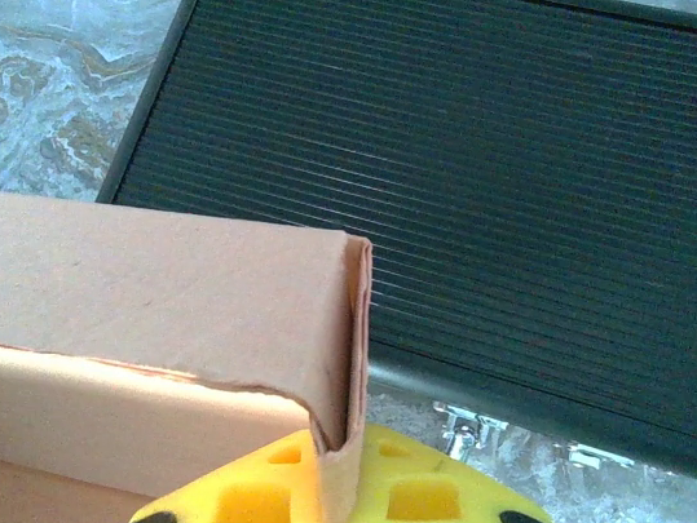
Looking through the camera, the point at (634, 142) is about 22.3cm away.
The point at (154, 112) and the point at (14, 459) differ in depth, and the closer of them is the point at (14, 459).
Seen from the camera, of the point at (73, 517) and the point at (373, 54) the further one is the point at (373, 54).
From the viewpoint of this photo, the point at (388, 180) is 22.5cm away.
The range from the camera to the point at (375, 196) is 22.3cm.
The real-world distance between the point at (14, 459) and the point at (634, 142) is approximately 25.6cm.
